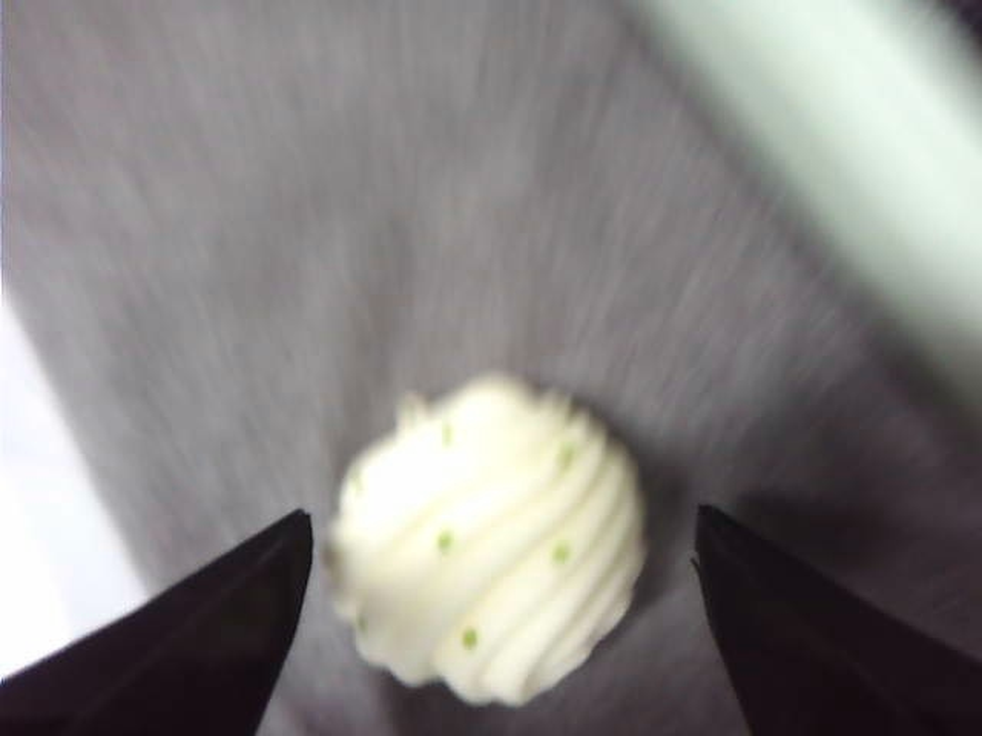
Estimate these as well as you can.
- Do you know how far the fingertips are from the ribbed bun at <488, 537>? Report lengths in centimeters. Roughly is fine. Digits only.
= 1
